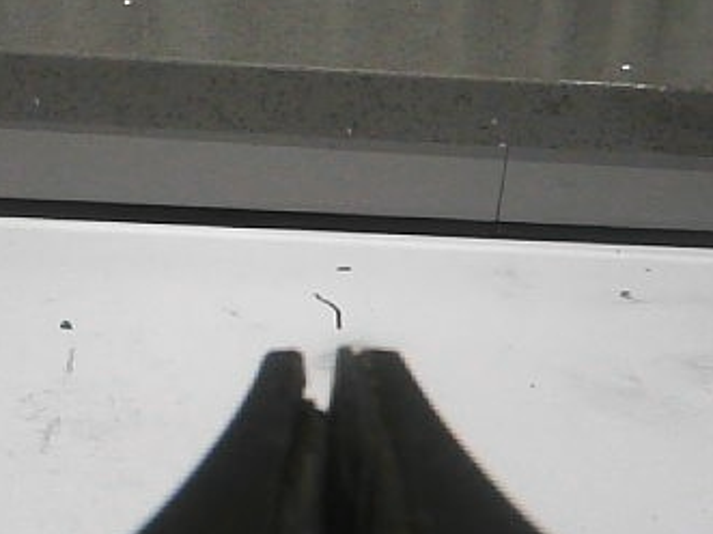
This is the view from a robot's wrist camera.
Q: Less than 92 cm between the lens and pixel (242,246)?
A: yes
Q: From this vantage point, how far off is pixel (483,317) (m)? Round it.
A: It's roughly 0.52 m from the lens.
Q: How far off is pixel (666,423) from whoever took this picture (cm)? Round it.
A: Roughly 45 cm from the viewpoint.
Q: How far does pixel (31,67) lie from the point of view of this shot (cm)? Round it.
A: 54 cm from the camera.
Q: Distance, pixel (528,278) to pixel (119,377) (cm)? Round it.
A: roughly 22 cm
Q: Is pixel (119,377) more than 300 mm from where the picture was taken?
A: yes
